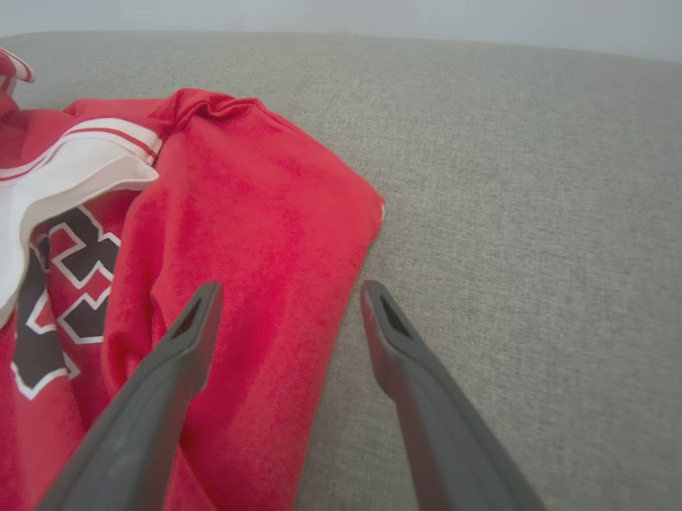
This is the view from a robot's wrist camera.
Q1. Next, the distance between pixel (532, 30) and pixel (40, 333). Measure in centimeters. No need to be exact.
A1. My estimate is 46 centimeters.

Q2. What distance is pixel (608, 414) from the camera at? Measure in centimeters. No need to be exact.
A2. 11 centimeters from the camera.

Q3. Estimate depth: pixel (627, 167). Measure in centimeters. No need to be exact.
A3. It's about 17 centimeters away.

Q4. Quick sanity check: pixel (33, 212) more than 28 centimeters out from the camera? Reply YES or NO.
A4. NO

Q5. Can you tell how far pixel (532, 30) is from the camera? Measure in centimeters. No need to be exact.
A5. It's 36 centimeters away.

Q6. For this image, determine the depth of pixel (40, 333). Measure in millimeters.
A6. Roughly 105 millimeters from the viewpoint.

